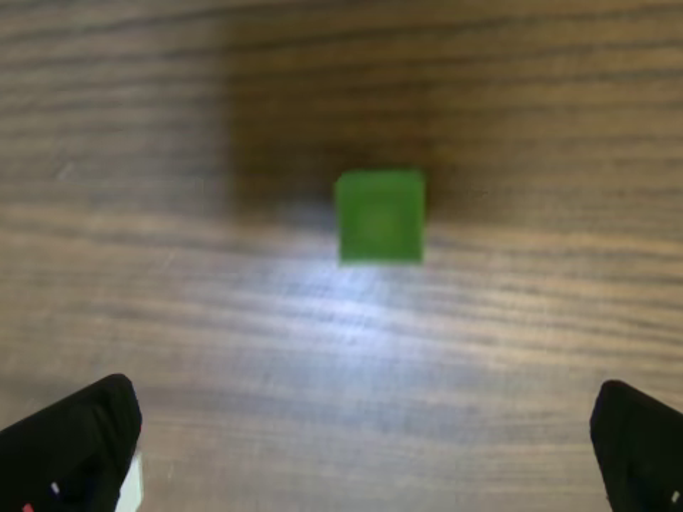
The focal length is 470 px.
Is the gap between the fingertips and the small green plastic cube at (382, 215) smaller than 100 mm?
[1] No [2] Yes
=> [2] Yes
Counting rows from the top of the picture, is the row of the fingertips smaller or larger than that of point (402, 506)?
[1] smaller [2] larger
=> [1] smaller
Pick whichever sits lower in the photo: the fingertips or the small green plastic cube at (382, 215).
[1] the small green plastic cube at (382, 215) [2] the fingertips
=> [2] the fingertips
